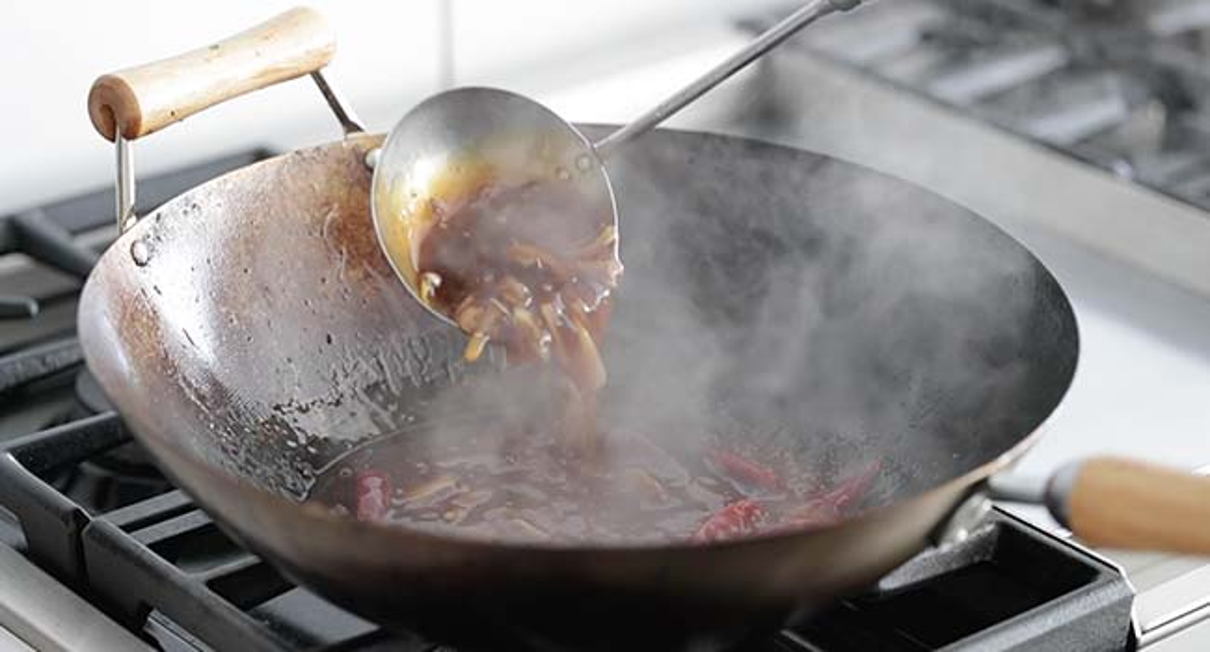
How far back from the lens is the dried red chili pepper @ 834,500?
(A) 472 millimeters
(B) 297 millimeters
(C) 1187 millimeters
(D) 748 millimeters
(C)

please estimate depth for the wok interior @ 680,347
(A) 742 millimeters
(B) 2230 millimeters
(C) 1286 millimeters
(C)

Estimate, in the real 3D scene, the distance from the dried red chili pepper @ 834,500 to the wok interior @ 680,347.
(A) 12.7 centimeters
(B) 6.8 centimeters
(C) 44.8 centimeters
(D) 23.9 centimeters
(A)

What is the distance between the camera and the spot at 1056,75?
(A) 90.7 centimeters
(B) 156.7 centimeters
(B)

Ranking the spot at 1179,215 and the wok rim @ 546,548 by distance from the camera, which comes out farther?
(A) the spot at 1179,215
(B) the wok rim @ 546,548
(A)

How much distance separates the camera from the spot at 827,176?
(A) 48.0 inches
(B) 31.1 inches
(A)

